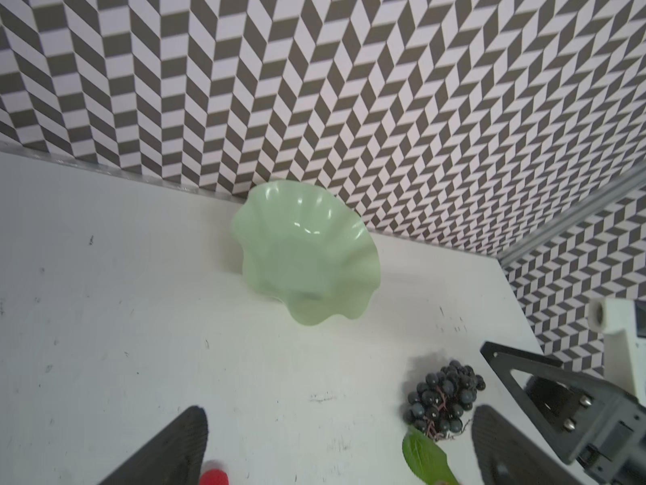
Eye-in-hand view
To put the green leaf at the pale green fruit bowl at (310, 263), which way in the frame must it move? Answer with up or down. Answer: Up
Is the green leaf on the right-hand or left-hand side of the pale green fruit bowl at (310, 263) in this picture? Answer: Right
